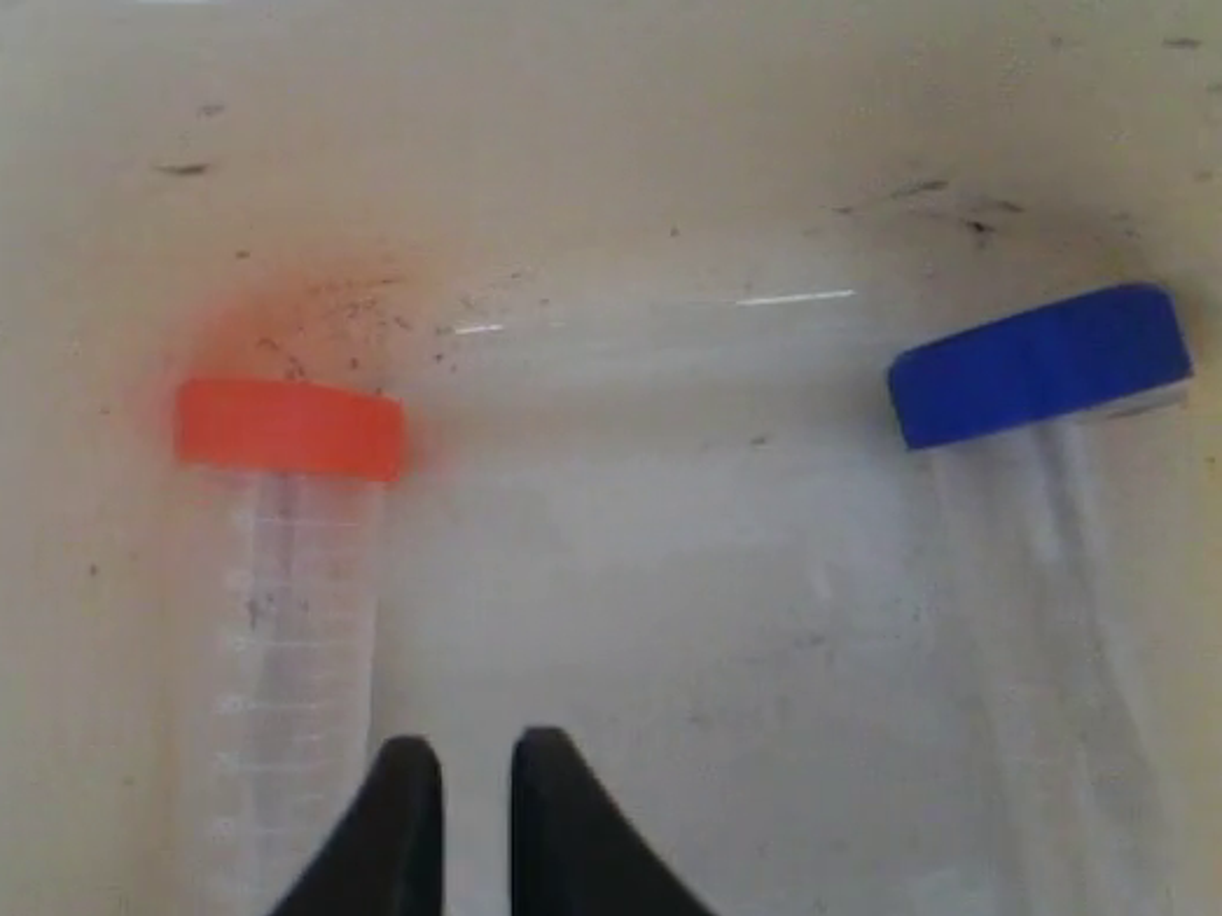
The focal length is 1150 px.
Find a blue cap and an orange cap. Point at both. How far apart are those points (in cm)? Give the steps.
Blue cap: at (1111, 344), depth ≈ 13.7 cm
Orange cap: at (232, 421), depth ≈ 16.6 cm
Difference across the image ≈ 11.0 cm
Depth difference = 16.6 - 13.7 = 2.9 cm
Straight-line distance = √(difference across the image² + depth difference²) = √(11.0² + 2.9²) = 11.4 cm
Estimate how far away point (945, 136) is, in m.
0.136
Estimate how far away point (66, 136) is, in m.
0.120
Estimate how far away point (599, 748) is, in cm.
17.6
